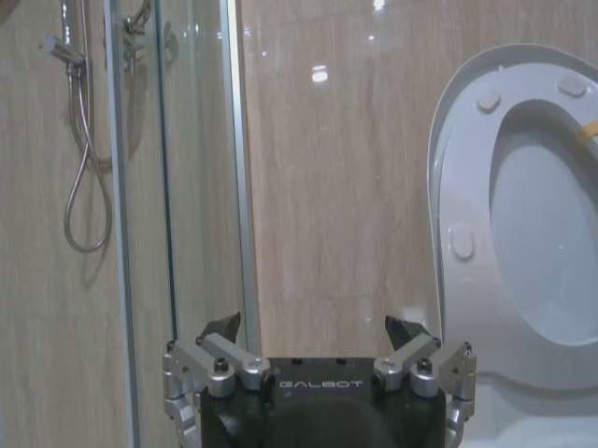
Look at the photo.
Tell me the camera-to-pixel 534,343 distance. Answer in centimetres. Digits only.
46.1

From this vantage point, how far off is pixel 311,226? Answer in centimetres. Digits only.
87.3

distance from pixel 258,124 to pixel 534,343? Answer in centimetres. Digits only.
74.5

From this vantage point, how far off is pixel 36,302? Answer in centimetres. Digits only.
95.3

